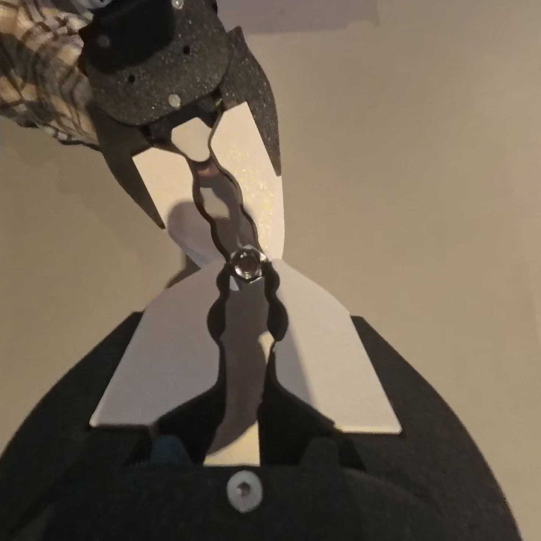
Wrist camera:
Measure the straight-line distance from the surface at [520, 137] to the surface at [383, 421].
In the real scene, the surface at [520, 137] and the surface at [383, 421] are separated by 37.4 cm, point to point.
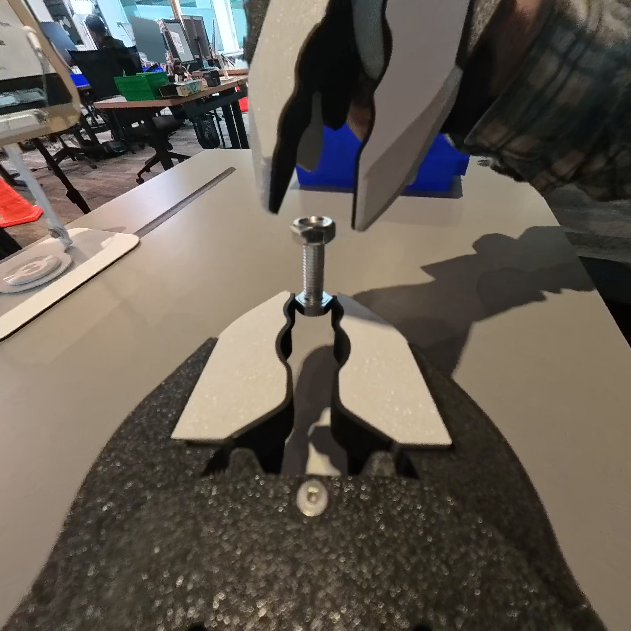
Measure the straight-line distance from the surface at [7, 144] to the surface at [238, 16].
In the real scene, the surface at [7, 144] and the surface at [238, 16] are separated by 728.3 cm, point to point.
